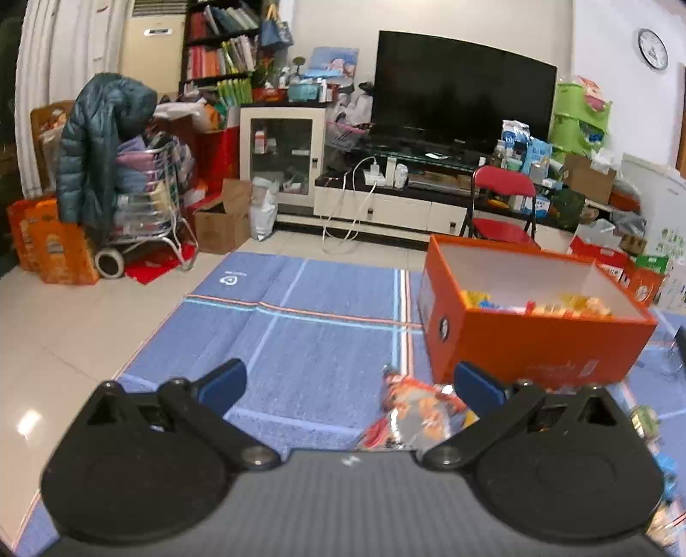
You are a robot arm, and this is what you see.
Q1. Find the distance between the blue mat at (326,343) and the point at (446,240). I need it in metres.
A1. 0.20

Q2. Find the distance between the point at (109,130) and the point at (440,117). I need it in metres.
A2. 1.59

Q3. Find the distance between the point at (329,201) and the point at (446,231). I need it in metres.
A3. 0.60

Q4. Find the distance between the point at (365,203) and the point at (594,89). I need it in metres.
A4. 1.67

